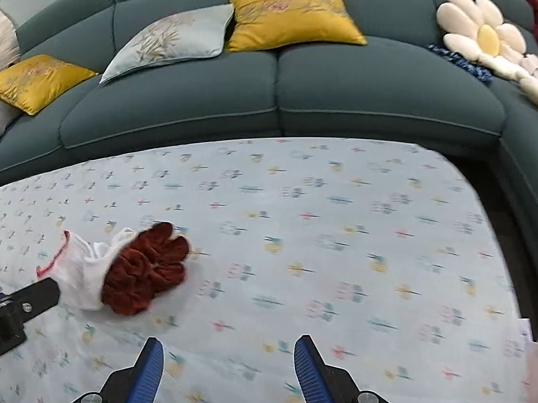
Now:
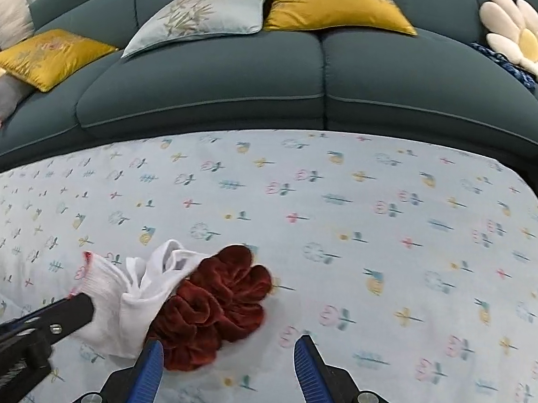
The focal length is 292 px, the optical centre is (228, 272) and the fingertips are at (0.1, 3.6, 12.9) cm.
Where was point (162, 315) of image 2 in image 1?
[109, 269]
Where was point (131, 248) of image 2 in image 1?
[98, 236]
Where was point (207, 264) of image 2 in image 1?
[141, 235]
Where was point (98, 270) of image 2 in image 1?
[72, 243]
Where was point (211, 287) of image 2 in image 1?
[144, 250]
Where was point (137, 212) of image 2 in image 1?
[104, 211]
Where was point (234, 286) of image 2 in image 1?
[160, 250]
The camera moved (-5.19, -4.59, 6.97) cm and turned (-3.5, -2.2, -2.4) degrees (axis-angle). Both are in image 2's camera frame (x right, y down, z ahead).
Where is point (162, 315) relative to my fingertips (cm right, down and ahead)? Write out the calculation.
Same point in image 1: (109, 269)
Lens distortion: small
With the camera's turn undone = (109, 269) rotated by (3.5, 2.2, 2.4) degrees = (122, 247)
Parallax in y = 247 - 315 = -68 px
Pixels from centre = 247 - 272 = -25 px
Depth = (focal length * move down - pixels from centre * move ahead) / parallax = (292 * (-4.59) - (-25) * 6.97) / (-68) = (-1340.28 - (-174.25)) / (-68) = -1166.03 / (-68) = 17.1 cm
Right of the camera = (x - centre x) * depth / focal length = (162 - 228) * 17.1 / 292 = -3.9 cm
Down from the camera = (y - centre y) * depth / focal length = (315 - 272) * 17.1 / 292 = 2.5 cm
From the fingertips = (right, down, depth) - fingertips = (-3.9, 2.5, 17.1) - (0.1, 3.6, 12.9) = (-4.0, -1.1, 4.2) cm
Would the fingertips close on that exact spot? no
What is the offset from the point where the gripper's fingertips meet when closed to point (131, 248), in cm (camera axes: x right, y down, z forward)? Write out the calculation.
Same point in image 1: (98, 236)
Lens distortion: too large to triangulate
Depth: about 25.2 cm
Right of the camera: about -8.7 cm
Down from the camera: about -2.2 cm
From the fingertips = (right, down, depth) - fingertips = (-8.7, -2.2, 25.2) - (0.1, 3.6, 12.9) = (-8.8, -5.8, 12.3) cm
Would the fingertips close on that exact spot? no
